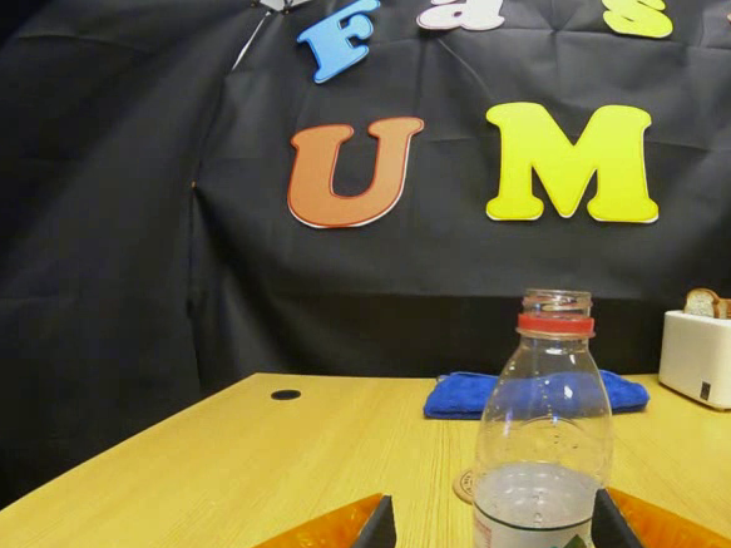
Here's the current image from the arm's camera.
Pixel 512,414 vs pixel 591,178, which is nearer the lens?
pixel 512,414

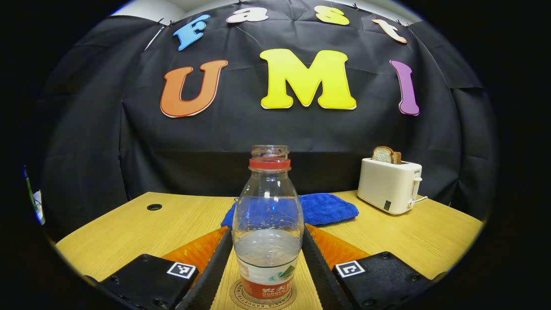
Pixel 317,143 vs the folded blue cloth at 325,207, which is nearer the lens?
the folded blue cloth at 325,207

